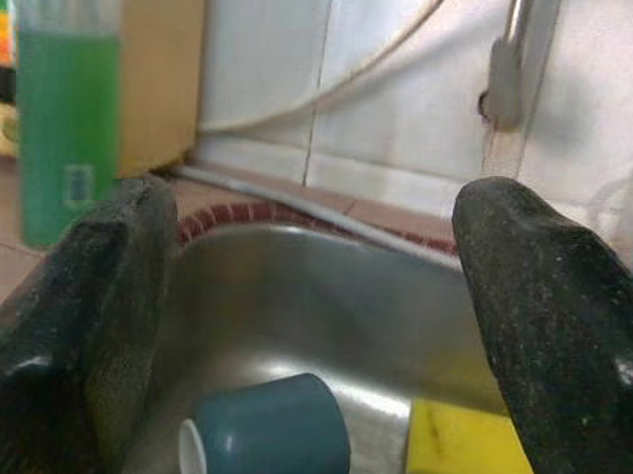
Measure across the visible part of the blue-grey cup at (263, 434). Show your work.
True size ≈ 10.4 cm
Endpoints: (179, 434), (347, 434)
Size in pixels = 347 − 179 = 168 px
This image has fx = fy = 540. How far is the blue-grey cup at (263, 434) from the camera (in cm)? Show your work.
Distance = focal length × true size ÷ size in pixels = 540 × 10.4 ÷ 168 = 33.4 cm
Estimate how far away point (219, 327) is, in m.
0.43
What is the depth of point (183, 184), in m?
0.48
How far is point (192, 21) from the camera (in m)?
0.48
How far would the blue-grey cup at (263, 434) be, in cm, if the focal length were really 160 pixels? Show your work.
Distance = focal length × true size ÷ size in pixels = 160 × 10.4 ÷ 168 = 9.9 cm
